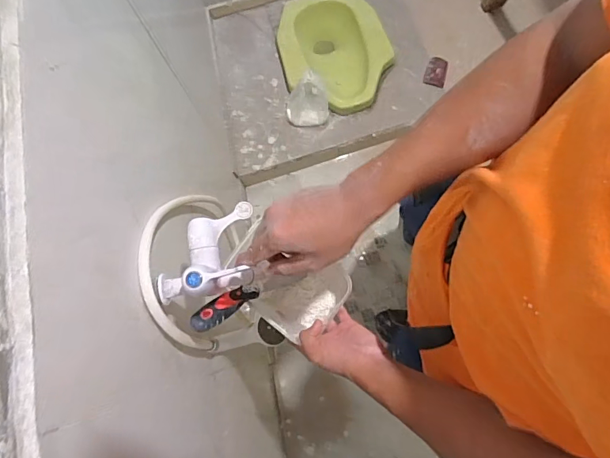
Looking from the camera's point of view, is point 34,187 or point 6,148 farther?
point 34,187

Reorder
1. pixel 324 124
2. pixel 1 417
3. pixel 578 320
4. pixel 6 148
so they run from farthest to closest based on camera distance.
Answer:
1. pixel 324 124
2. pixel 6 148
3. pixel 1 417
4. pixel 578 320

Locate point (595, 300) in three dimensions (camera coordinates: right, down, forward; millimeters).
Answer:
(158, 39, 235)

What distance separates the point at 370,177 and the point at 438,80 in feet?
3.793

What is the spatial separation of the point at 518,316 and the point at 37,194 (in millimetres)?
1297

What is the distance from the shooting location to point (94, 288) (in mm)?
1287

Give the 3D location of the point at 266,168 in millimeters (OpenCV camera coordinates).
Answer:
(-121, -193, 1390)

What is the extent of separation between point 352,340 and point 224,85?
111.2 cm

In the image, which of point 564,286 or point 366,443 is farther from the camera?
point 366,443

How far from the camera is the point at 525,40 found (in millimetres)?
380

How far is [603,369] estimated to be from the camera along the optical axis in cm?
22.8

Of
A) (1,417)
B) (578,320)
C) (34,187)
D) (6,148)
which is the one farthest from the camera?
(34,187)

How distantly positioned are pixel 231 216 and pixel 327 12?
3.858ft

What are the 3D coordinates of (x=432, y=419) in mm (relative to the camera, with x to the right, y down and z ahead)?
(132, 196, 448)

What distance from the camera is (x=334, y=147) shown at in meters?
1.422

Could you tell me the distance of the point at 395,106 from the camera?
4.666ft

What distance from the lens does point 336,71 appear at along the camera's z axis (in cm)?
145.3

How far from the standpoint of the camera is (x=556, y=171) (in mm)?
281

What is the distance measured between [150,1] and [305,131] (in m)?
0.629

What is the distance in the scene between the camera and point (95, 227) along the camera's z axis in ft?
4.312

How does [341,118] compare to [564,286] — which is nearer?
[564,286]

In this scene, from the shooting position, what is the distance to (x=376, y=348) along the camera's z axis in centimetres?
55.1

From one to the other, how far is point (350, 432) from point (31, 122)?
1.249m
